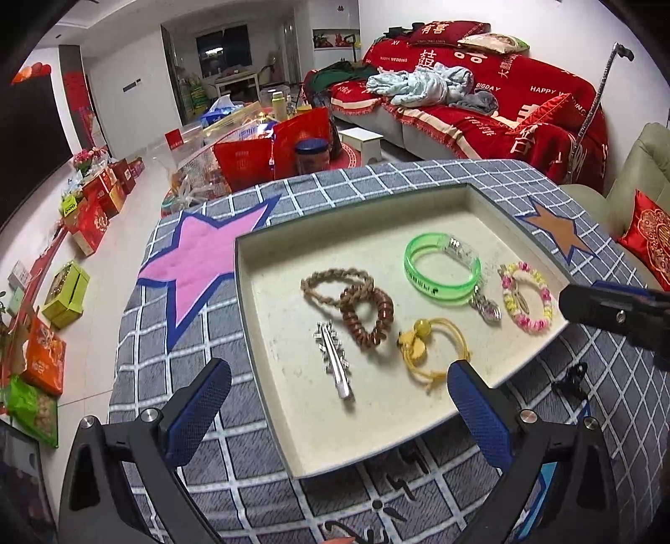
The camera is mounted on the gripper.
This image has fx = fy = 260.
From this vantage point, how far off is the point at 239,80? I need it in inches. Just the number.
141.5
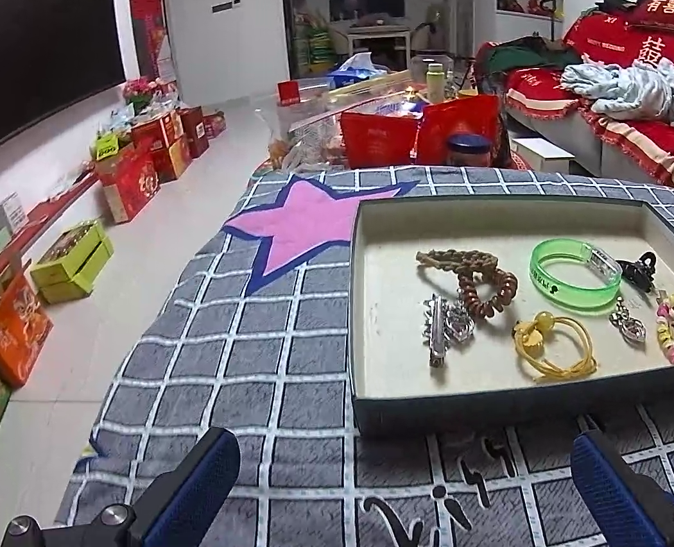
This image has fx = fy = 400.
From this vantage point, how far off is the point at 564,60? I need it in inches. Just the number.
87.7
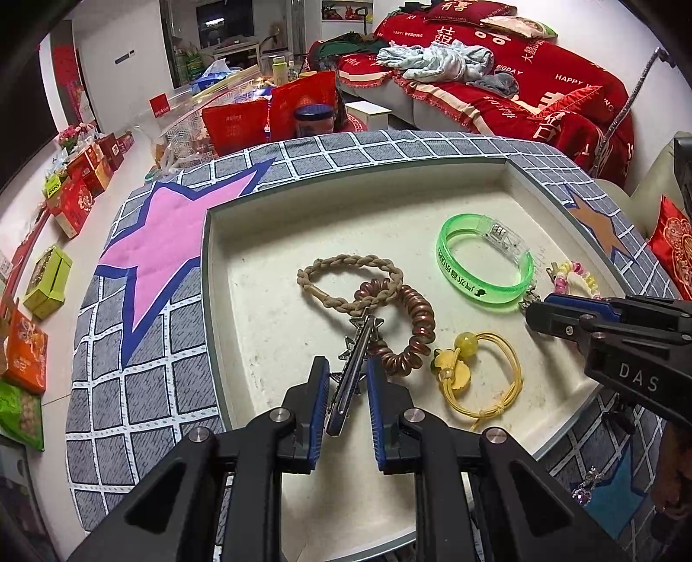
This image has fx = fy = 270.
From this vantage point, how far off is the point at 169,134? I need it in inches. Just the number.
17.5
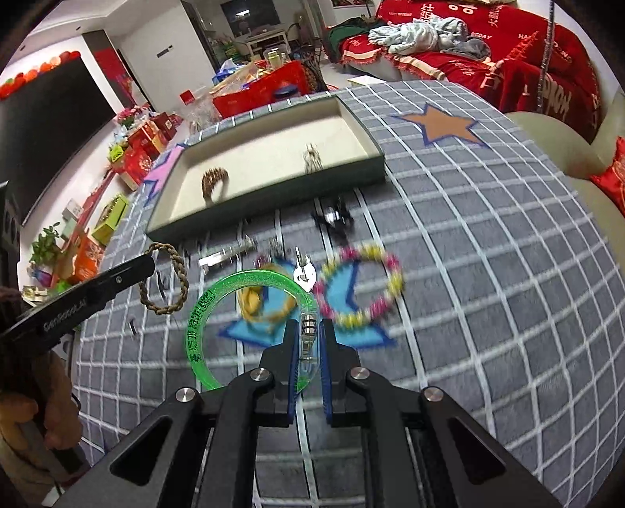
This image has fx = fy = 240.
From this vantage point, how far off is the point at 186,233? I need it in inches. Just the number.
10.2
